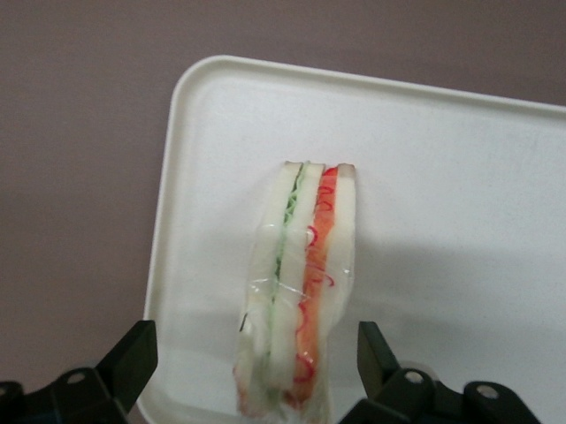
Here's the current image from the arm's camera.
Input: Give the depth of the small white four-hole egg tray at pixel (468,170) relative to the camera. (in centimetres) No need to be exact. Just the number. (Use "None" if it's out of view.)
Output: None
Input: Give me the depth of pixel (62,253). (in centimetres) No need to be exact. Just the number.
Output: 25
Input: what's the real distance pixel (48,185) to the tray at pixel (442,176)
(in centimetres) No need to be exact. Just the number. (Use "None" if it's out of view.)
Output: 28
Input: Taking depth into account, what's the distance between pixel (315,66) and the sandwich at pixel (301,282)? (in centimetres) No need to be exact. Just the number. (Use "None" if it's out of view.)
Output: 14
